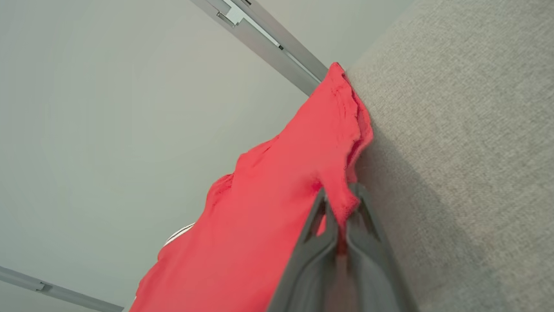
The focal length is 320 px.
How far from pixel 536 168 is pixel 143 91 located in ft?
2.372

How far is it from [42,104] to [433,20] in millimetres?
781

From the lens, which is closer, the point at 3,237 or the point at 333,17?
the point at 333,17

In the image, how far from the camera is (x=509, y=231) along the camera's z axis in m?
0.104

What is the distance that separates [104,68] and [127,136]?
15.3cm

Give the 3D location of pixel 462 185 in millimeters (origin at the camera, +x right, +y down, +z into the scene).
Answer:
(82, 13, 130)

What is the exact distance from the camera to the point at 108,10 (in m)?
0.632

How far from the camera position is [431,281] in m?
0.120

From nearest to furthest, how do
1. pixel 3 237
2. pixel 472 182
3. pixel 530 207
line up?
1. pixel 530 207
2. pixel 472 182
3. pixel 3 237

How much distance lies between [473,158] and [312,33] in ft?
1.849

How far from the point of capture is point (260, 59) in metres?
0.668

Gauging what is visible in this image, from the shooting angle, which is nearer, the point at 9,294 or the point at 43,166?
the point at 43,166

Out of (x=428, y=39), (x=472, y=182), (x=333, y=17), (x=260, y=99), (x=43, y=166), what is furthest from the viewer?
(x=43, y=166)

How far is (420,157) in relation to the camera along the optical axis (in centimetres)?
16.1

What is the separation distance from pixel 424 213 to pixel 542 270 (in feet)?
0.178

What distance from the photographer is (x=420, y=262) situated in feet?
0.420

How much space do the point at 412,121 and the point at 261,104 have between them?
555 millimetres

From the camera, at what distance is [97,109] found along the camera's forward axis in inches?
29.05

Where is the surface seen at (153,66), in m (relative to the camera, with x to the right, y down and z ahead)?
(-0.242, -0.178, 0.684)

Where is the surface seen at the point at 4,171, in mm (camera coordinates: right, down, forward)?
(-631, 38, 825)

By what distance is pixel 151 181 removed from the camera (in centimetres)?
83.9

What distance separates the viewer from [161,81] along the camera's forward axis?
2.296 feet

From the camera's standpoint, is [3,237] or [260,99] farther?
[3,237]
